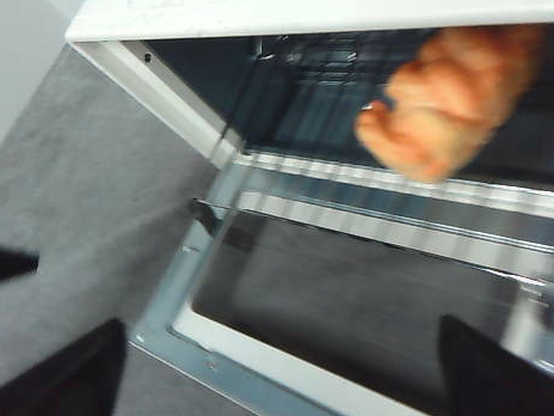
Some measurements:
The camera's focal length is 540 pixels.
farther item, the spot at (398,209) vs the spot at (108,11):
spot at (398,209)
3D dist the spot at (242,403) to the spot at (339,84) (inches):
10.4
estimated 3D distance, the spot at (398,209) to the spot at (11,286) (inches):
17.4
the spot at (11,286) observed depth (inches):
23.5
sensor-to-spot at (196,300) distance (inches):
17.7
